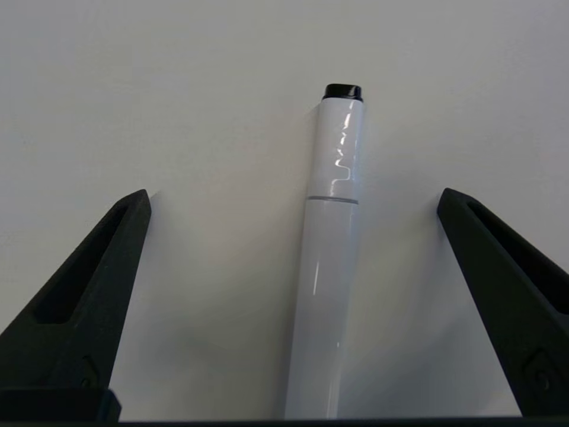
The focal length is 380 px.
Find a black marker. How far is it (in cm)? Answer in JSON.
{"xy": [327, 261], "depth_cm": 12.0}
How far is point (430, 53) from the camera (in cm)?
13.2
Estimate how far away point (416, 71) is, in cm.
13.2
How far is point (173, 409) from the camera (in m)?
0.126
